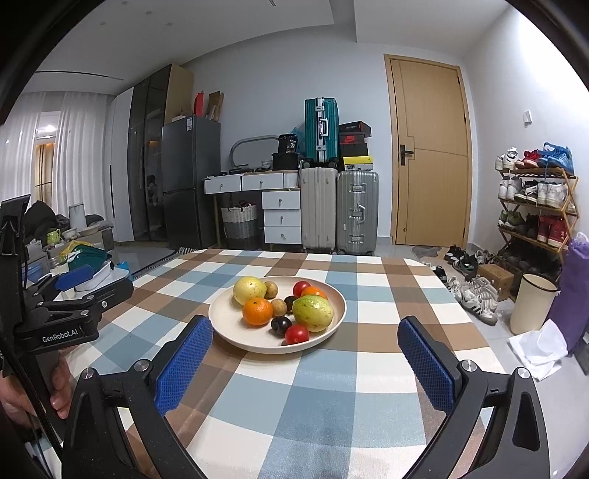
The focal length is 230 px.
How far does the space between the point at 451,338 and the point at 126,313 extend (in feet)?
1.495

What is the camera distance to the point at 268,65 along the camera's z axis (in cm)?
169.8

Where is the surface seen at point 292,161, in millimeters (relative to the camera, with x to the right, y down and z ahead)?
(-101, -753, 1722)

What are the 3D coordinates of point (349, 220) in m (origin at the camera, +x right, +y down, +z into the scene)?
(0.336, -0.265, 1.685)

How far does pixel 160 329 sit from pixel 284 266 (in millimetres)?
282

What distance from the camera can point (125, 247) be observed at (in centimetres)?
220.8

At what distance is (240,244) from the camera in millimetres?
1932

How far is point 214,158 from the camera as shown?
198.1cm

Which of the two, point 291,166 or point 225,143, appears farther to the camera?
point 225,143

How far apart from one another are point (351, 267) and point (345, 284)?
0.276 feet

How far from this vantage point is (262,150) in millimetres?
1964

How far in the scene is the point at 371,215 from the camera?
1644mm

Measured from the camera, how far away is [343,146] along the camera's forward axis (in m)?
1.658

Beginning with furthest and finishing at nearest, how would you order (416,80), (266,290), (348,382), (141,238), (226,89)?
(141,238) → (226,89) → (416,80) → (266,290) → (348,382)

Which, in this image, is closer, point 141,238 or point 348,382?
point 348,382

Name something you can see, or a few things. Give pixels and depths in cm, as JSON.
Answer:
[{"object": "checked desk", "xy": [331, 386], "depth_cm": 17.5}]

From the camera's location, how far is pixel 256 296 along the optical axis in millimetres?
296

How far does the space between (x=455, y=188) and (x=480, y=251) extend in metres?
0.729
